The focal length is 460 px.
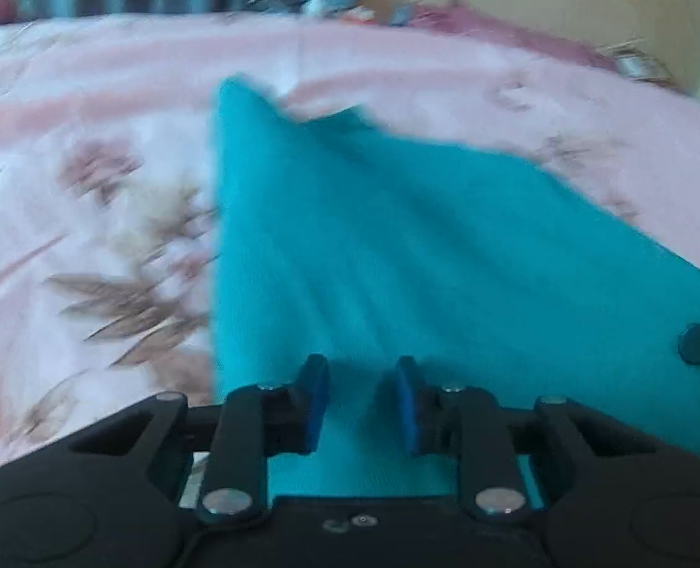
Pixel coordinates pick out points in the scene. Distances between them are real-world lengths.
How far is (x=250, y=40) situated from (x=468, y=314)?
33.8 cm

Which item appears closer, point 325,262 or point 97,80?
point 325,262

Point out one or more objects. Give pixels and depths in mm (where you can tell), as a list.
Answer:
- teal garment (409, 243)
- pink floral bedsheet (36, 162): 235 mm

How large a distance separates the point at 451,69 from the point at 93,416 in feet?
1.452

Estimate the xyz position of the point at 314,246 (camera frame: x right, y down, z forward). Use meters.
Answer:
(-0.014, -0.015, 0.186)

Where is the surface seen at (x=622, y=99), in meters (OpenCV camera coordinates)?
(0.395, -0.263, 0.545)

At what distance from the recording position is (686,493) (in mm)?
53

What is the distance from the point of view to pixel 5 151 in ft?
0.756

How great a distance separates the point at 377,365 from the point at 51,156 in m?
0.240

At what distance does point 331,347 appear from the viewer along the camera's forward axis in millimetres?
163

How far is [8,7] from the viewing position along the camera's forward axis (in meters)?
0.978

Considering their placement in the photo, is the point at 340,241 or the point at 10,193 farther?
the point at 10,193

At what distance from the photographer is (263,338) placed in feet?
0.536

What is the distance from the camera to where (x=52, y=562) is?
44 mm

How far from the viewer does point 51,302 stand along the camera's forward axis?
7.34 inches

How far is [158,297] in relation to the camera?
0.204 m

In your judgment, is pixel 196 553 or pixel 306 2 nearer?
pixel 196 553
